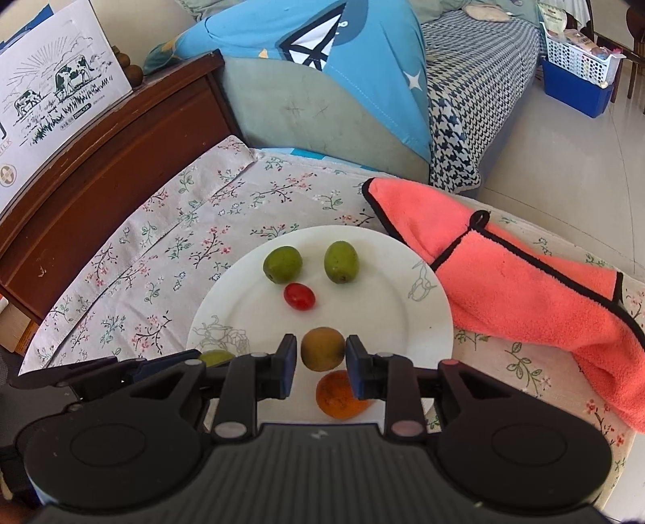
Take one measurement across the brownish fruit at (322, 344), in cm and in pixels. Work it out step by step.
Actual span ≈ 2.1 cm
Edge pixels: (322, 327), (322, 371)
Span in the image = 371 − 327 = 44 px
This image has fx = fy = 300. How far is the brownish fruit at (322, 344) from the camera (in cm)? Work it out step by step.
Depth = focal length × actual span ÷ span in the image = 300 × 2.1 ÷ 44 = 14.3 cm
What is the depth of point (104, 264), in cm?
33.1
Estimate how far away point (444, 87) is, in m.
0.326
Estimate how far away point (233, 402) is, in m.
0.067
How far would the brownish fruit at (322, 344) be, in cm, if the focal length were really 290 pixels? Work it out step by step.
Depth = focal length × actual span ÷ span in the image = 290 × 2.1 ÷ 44 = 13.8 cm
